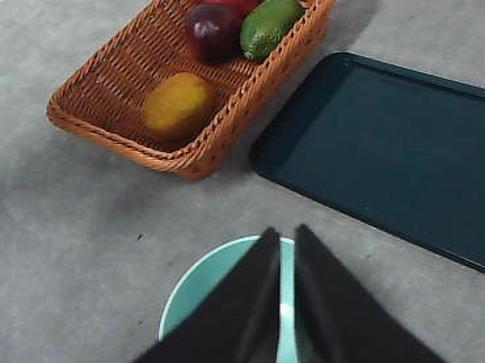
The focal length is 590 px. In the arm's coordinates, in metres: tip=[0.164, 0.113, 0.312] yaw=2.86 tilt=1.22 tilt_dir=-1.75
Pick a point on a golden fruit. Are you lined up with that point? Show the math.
Golden fruit: at (178, 105)
Where the gripper would land if it went straight down: below the image
Offset right in the image ≈ -0.162 m
Offset up in the image ≈ 0.327 m
Image right, in the arm's axes = (cos(yaw), sin(yaw)) = (cos(2.86), sin(2.86)) = (-0.961, 0.278)
Image up, in the arm's axes = (-sin(yaw), cos(yaw)) = (-0.278, -0.961)
Move = offset right × image right + offset up × image up = -0.162 × (-0.961, 0.278) + 0.327 × (-0.278, -0.961) = (0.065, -0.359) m
Goal = tip + move = (0.164, 0.113) + (0.065, -0.359) = (0.229, -0.246) m
Length of the move = √(0.065² + (-0.359)²) = 0.365 m
Lined up (within 0.02 m)? 0.365 ≥ 0.02, so no
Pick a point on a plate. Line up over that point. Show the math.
Plate: at (431, 163)
Where the gripper would land if it went straight down: below the image
Offset right in the image ≈ 0.049 m
Offset up in the image ≈ 0.259 m
Image right, in the arm's axes = (cos(yaw), sin(yaw)) = (cos(2.86), sin(2.86)) = (-0.961, 0.278)
Image up, in the arm's axes = (-sin(yaw), cos(yaw)) = (-0.278, -0.961)
Move = offset right × image right + offset up × image up = 0.049 × (-0.961, 0.278) + 0.259 × (-0.278, -0.961) = (-0.119, -0.235) m
Goal = tip + move = (0.164, 0.113) + (-0.119, -0.235) = (0.045, -0.122) m
Length of the move = √((-0.119)² + (-0.235)²) = 0.263 m
Lined up before the move (within 0.02 m)? 0.263 ≥ 0.02, so no
